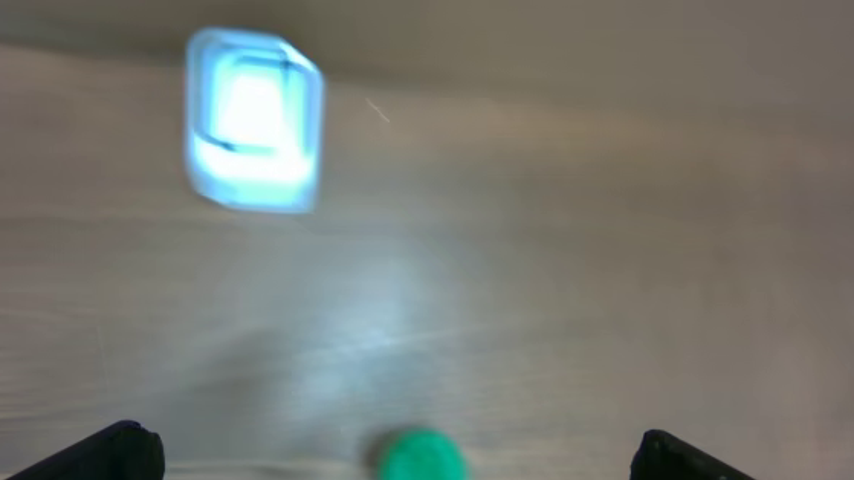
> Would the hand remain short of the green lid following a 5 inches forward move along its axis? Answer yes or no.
Yes
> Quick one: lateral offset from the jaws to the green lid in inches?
Right 0.9 inches
